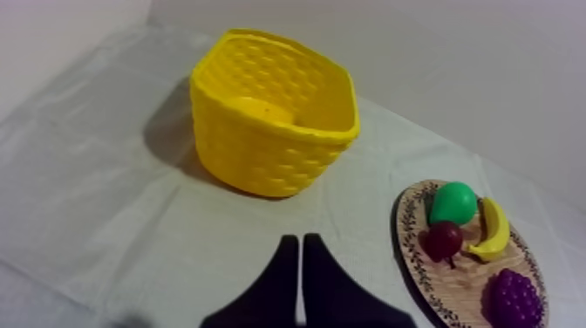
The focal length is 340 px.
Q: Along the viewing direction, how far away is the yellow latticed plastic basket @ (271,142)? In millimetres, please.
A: ~327 mm
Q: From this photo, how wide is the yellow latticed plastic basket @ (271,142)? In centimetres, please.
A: ~17.3 cm
